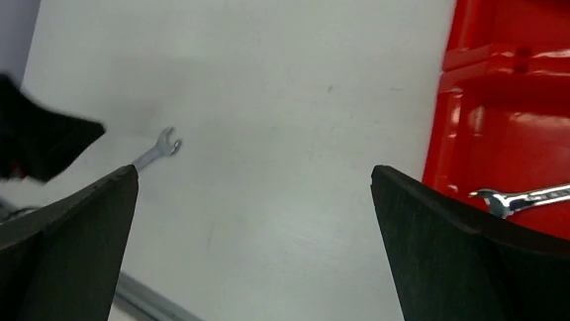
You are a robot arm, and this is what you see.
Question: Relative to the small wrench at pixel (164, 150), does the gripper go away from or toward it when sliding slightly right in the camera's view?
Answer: away from

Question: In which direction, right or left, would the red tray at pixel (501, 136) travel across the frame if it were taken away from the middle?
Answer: right

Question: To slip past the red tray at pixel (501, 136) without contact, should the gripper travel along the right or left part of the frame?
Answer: left

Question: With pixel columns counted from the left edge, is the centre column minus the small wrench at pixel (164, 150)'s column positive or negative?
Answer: positive

